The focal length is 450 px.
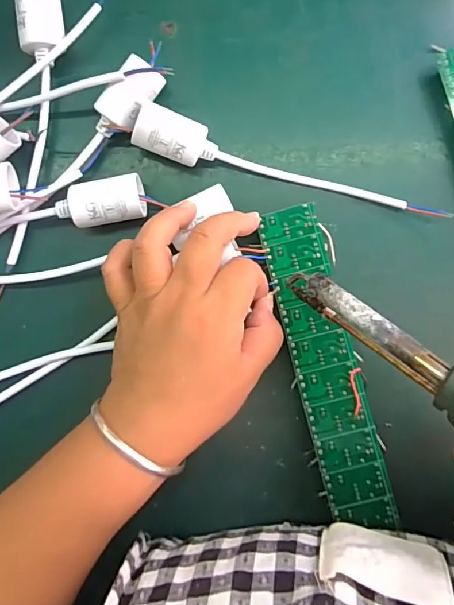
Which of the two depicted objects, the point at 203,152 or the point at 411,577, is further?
the point at 203,152

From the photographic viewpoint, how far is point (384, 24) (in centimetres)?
28.6

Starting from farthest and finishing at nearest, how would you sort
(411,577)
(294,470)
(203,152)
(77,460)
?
1. (294,470)
2. (203,152)
3. (77,460)
4. (411,577)

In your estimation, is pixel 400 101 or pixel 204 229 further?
pixel 400 101

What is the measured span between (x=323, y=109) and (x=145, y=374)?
0.676 ft

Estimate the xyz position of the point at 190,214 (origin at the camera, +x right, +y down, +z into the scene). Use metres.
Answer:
(-0.021, -0.056, 0.268)

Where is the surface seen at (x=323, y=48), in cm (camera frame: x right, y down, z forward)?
(6.8, -18.1, 28.8)

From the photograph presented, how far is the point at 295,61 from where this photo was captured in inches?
11.40

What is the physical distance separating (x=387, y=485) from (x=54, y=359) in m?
0.22

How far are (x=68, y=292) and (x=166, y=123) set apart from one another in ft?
0.42

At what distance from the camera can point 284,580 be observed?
0.22 m

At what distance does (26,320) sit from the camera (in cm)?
31.2

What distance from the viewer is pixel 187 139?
27.5 cm

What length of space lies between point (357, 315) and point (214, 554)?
0.434ft

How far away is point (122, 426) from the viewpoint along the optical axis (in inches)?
9.97

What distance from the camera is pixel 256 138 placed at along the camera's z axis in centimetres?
29.7

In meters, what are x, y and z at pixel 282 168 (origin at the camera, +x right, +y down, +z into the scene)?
(0.039, -0.095, 0.297)

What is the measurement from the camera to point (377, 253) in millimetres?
305

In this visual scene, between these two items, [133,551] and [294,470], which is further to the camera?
[294,470]

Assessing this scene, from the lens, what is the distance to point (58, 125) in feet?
1.01

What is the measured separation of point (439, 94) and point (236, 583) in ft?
1.00

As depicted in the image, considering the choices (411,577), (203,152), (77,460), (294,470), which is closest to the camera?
(411,577)

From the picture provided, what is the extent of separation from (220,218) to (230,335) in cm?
6.6
